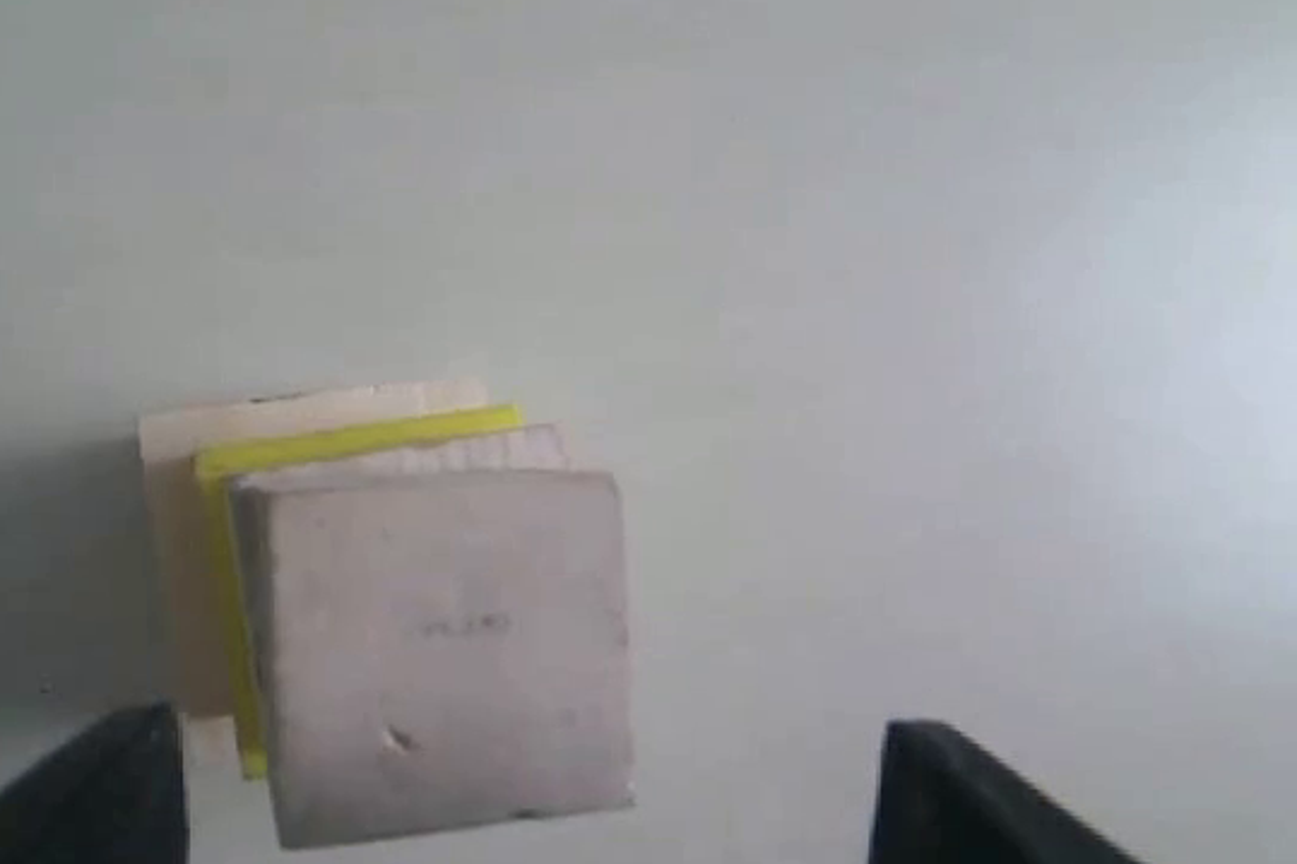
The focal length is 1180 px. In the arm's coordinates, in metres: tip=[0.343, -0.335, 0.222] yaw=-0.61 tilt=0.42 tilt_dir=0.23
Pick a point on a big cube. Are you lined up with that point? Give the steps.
Big cube: pixel (184, 564)
Spot straight below the gripper: (517, 769)
Offset right in the image ≈ -0.034 m
Offset up in the image ≈ 0.007 m
Image right, in the arm's axes = (cos(yaw), sin(yaw)) = (cos(-0.61), sin(-0.61)) = (0.820, -0.573)
Image up, in the arm's axes = (-sin(yaw), cos(yaw)) = (0.573, 0.820)
Move = offset right × image right + offset up × image up = -0.034 × (0.820, -0.573) + 0.007 × (0.573, 0.820) = (-0.024, 0.025) m
Goal = tip + move = (0.343, -0.335) + (-0.024, 0.025) = (0.319, -0.310) m
Distance to move = √((-0.024)² + 0.025²) = 0.035 m
Lined up (within 0.02 m)? 0.035 ≥ 0.02, so no
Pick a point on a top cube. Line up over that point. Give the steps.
Top cube: pixel (441, 655)
Spot straight below the gripper: (517, 769)
Offset right in the image ≈ -0.009 m
Offset up in the image ≈ 0.012 m
Image right, in the arm's axes = (cos(yaw), sin(yaw)) = (cos(-0.61), sin(-0.61)) = (0.820, -0.573)
Image up, in the arm's axes = (-sin(yaw), cos(yaw)) = (0.573, 0.820)
Move = offset right × image right + offset up × image up = -0.009 × (0.820, -0.573) + 0.012 × (0.573, 0.820) = (-0.001, 0.015) m
Goal = tip + move = (0.343, -0.335) + (-0.001, 0.015) = (0.342, -0.320) m
Distance to move = √((-0.001)² + 0.015²) = 0.015 m
Lined up already (within 0.02 m)? 0.015 < 0.02, so yes
